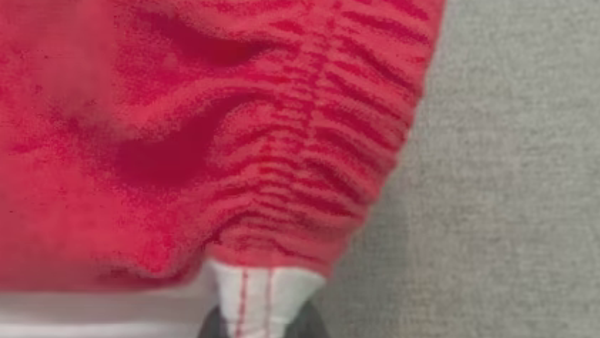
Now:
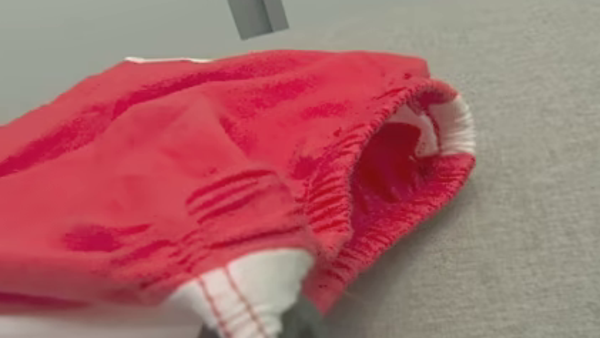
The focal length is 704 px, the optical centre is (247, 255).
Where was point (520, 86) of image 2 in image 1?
[557, 115]
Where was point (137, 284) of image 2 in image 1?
moved
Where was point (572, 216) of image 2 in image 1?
out of view
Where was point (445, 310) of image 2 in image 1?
out of view
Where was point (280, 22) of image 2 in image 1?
out of view
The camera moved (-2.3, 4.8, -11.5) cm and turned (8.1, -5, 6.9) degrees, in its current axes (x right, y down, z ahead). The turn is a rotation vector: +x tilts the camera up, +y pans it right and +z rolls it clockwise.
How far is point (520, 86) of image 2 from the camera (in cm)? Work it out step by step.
In image 1: (557, 115)
Lens distortion: small
With the camera's turn undone = (557, 115) rotated by (-8.1, 5, -6.9) degrees = (612, 172)
Disparity in x = 612 − 520 = 92 px
Pixels from centre = 612 − 247 = 365 px
Depth = (focal length × move right − pixels from centre × move ahead) ÷ disparity = (704 × (-2.3) − 365 × (-11.5)) ÷ 92 = (-1619.2 − (-4197.5)) ÷ 92 = 2578.3 ÷ 92 = 28.0 cm
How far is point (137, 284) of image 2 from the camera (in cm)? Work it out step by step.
In image 1: it moved, so can't triangulate
Estimated depth ≈ 10.8 cm
